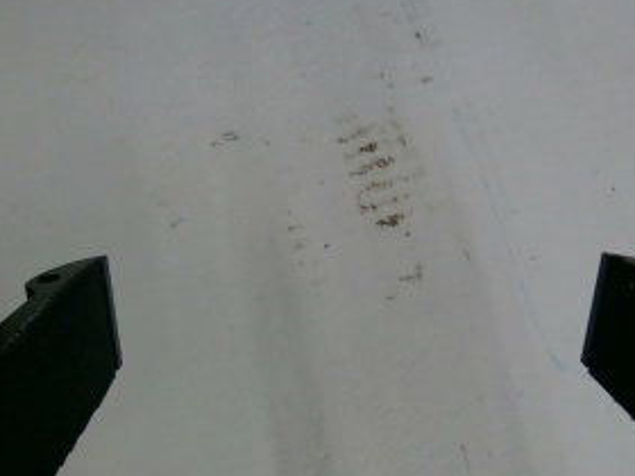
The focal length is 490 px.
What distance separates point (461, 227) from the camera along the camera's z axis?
0.288m

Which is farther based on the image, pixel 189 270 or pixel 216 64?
pixel 216 64

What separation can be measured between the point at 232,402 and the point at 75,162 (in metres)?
0.157

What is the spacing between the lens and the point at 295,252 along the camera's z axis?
0.272 meters

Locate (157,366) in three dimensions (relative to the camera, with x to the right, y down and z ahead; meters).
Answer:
(-0.082, 0.066, 0.248)

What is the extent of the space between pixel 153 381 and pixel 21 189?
0.418ft

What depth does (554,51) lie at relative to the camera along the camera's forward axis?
1.069 ft

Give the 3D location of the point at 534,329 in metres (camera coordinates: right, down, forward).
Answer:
(0.120, 0.051, 0.278)

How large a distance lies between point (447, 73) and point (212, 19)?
150 mm

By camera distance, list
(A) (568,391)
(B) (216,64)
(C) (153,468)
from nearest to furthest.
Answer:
1. (C) (153,468)
2. (A) (568,391)
3. (B) (216,64)

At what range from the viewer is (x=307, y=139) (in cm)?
28.9

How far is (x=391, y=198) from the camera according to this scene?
0.286 meters

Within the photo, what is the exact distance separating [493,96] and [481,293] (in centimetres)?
12.5

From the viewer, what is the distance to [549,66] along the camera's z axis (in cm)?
32.3

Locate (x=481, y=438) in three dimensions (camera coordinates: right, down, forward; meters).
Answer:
(0.086, 0.105, 0.260)

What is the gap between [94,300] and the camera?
3.50 inches

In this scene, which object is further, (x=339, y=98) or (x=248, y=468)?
(x=339, y=98)

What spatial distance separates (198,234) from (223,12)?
14.3 cm

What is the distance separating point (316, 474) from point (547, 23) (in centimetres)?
31.3

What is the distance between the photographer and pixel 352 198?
0.284 meters

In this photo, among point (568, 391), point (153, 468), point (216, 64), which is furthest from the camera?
point (216, 64)

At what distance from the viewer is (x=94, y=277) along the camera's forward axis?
8.9 centimetres

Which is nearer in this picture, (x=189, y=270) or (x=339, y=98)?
(x=189, y=270)
